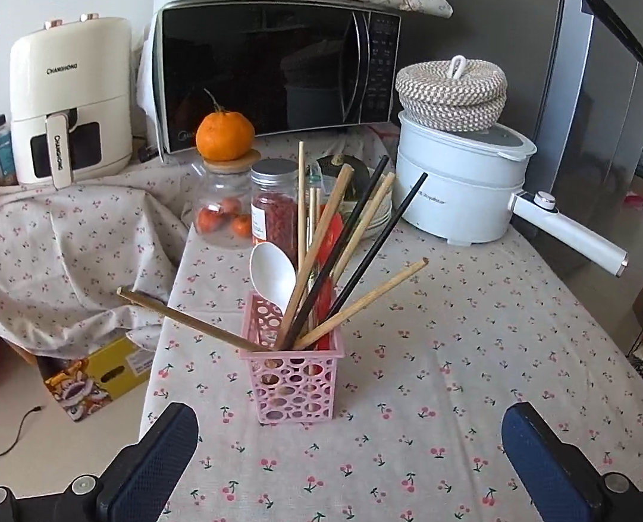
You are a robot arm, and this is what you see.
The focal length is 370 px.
Q: Measure the cherry-print tablecloth located at (x=423, y=495) to the microwave located at (x=273, y=67), straight line. In meters, please. Round it. Format: JSON
A: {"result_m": 0.64}
Q: How far is it from the air fryer located at (x=72, y=103) over to the white electric pot located at (x=464, y=186) (meters)? Round it. Format: JSON
A: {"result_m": 0.63}
Q: Guess how far the microwave located at (x=273, y=67) is from the lens. In meters, please. Round it. Format: JSON
A: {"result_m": 0.56}
Q: What's the z-distance of the white spoon located at (x=273, y=273) from the camera (meters)? Round it. Format: JSON
A: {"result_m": 0.30}
Q: Which has the lower depth value, the cherry-print tablecloth located at (x=423, y=495) or the fridge located at (x=601, y=49)? Format: JSON
A: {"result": "cherry-print tablecloth"}
Q: Tell me: point (x=251, y=399) or the white electric pot located at (x=464, y=186), which is nearer the camera? Format: JSON
A: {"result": "point (x=251, y=399)"}
Q: Taking depth into account, what's the distance between the white spoon located at (x=273, y=273) and point (x=159, y=490) (meters)? Round it. Format: JSON
A: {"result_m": 0.23}
